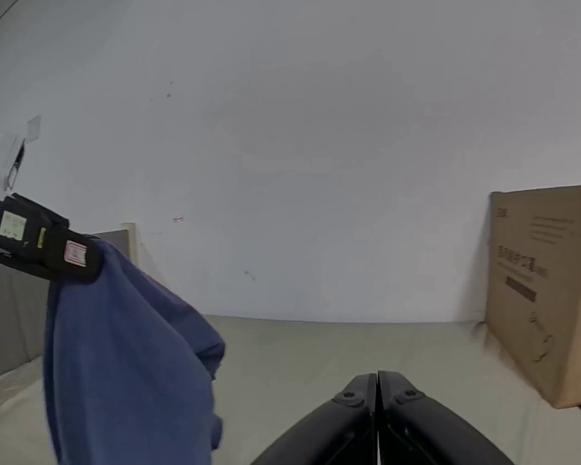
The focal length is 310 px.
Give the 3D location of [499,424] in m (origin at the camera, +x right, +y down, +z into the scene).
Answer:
(0.391, 0.395, 0.449)

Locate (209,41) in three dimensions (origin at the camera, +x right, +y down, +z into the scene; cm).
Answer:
(-41.2, -83.3, 123.8)

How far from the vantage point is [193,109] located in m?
1.277

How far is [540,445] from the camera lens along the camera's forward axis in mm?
350

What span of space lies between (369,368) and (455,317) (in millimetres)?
494

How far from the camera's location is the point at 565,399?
420mm

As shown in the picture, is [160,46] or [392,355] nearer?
[392,355]

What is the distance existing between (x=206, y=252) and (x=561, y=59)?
1.672 m

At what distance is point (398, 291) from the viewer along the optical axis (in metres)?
1.090

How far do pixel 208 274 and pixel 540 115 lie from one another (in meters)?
1.473

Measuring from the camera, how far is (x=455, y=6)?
90.9cm

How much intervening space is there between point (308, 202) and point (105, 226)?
1.076m

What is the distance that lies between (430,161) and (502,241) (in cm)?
38.4

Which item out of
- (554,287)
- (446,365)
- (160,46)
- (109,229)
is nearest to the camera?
(554,287)

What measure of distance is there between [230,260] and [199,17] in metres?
1.124

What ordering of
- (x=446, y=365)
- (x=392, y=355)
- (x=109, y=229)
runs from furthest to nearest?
(x=109, y=229) > (x=392, y=355) > (x=446, y=365)

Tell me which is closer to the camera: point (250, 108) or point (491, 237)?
point (491, 237)

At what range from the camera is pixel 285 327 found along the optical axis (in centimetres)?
112.6

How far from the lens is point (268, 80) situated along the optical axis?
3.830 feet

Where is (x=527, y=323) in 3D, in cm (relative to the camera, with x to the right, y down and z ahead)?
(61.1, 24.7, 63.4)

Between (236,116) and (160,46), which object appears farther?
(160,46)

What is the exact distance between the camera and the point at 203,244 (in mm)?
1306

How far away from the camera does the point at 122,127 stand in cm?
140.4
